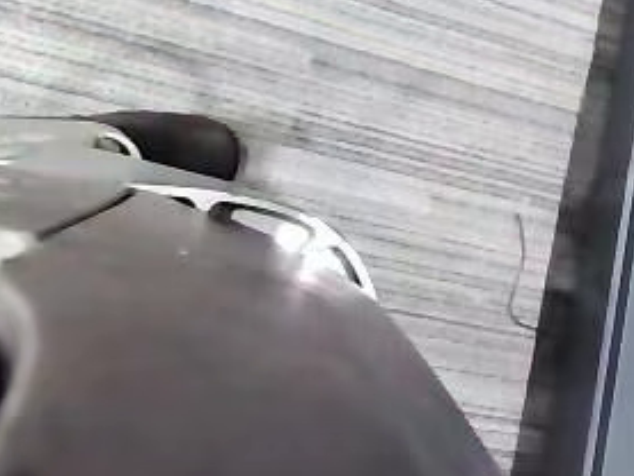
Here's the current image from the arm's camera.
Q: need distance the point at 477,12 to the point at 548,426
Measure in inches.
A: 14.9 in.
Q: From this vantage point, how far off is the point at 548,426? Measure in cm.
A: 61.4 cm.
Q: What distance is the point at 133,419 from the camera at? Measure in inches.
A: 3.7 in.
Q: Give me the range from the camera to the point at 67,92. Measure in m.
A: 0.581 m.
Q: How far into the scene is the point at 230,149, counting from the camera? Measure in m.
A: 0.583 m.
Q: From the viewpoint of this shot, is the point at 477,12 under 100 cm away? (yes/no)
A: Yes.
